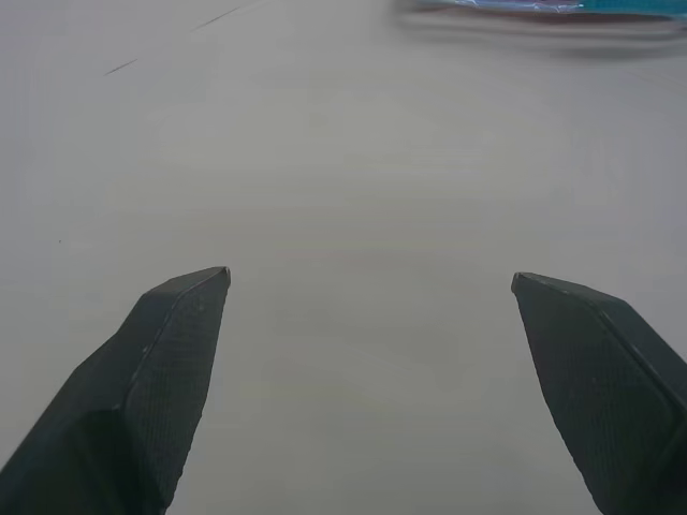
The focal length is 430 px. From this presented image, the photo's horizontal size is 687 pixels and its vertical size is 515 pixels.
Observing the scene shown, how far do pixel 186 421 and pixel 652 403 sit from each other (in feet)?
0.236

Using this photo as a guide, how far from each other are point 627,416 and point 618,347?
10 mm

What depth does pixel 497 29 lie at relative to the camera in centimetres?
23.4

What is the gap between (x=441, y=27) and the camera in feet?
0.810

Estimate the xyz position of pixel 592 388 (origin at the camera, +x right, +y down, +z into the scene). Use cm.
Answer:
(4.1, 2.2, 6.8)

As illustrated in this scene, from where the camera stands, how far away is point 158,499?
62mm

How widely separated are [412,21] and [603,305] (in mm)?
241

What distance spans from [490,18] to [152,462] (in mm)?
270

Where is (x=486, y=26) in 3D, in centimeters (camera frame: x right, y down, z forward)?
(8.2, -13.3, 23.7)

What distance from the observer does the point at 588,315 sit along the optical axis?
0.071 m

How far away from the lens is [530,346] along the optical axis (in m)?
0.091

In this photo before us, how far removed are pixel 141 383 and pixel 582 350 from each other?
71mm

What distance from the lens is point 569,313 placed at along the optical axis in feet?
0.253

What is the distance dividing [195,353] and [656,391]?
0.073 m

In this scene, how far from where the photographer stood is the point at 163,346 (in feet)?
0.210

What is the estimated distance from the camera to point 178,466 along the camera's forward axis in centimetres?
6.8

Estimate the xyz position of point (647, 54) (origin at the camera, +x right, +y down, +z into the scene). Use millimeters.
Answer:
(149, -101, 203)

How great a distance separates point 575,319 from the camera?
0.245 ft
